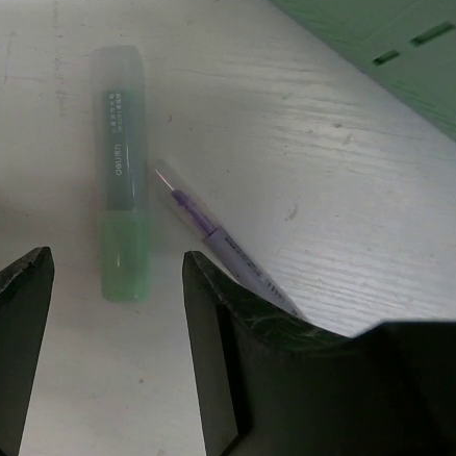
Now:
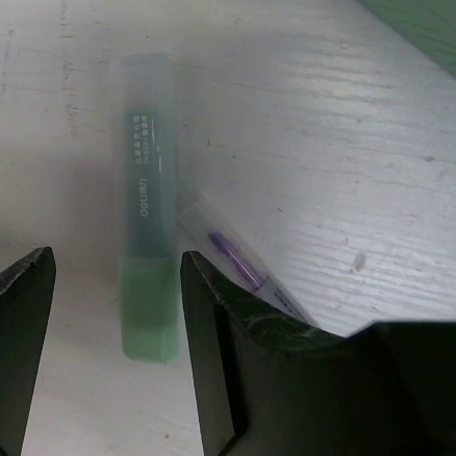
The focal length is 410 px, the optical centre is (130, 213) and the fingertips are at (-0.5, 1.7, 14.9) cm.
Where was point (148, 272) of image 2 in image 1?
[122, 222]
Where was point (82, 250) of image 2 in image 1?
[68, 210]
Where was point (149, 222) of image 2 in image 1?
[122, 179]
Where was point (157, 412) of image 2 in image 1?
[133, 355]
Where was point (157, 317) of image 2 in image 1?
[132, 263]
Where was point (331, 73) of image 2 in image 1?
[261, 61]
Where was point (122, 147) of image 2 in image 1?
[100, 119]
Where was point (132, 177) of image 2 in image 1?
[109, 143]
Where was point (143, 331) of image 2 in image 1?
[119, 276]
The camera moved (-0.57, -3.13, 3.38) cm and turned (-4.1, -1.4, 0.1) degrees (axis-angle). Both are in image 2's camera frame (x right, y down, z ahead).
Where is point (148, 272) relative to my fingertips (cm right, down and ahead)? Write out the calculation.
Same point in image 1: (122, 222)
Lens distortion: small
Without the rotation = (122, 222) rotated by (4.1, 1.4, -0.1) degrees = (132, 193)
Shift in y = 193 - 272 = -79 px
Pixels from centre = 193 - 213 = -20 px
Depth = (focal length · move down - pixels from centre · move ahead) / shift = (410 · (-3.13) - (-20) · 3.38) / (-79) = (-1283.3 - (-67.6)) / (-79) = -1215.7 / (-79) = 15.4 cm
Right of the camera = (x - centre x) · depth / focal length = (148 - 130) · 15.4 / 410 = 0.7 cm
Down from the camera = (y - centre y) · depth / focal length = (272 - 213) · 15.4 / 410 = 2.2 cm
From the fingertips = (right, down, depth) - fingertips = (0.7, 2.2, 15.4) - (-0.5, 1.7, 14.9) = (1.2, 0.5, 0.5) cm
Would closing now pinch that exact spot? yes
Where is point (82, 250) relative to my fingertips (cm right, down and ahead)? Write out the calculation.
Same point in image 1: (68, 210)
Lens distortion: small
Without the rotation = (68, 210) rotated by (4.1, 1.4, -0.1) degrees = (78, 181)
Shift in y = 181 - 250 = -69 px
Pixels from centre = 181 - 213 = -32 px
Depth = (focal length · move down - pixels from centre · move ahead) / shift = (410 · (-3.13) - (-32) · 3.38) / (-69) = (-1283.3 - (-108.16)) / (-69) = -1175.14 / (-69) = 17.0 cm
Right of the camera = (x - centre x) · depth / focal length = (82 - 130) · 17.0 / 410 = -2.0 cm
Down from the camera = (y - centre y) · depth / focal length = (250 - 213) · 17.0 / 410 = 1.5 cm
From the fingertips = (right, down, depth) - fingertips = (-2.0, 1.5, 17.0) - (-0.5, 1.7, 14.9) = (-1.5, -0.2, 2.1) cm
Would closing now pinch that exact spot? maybe
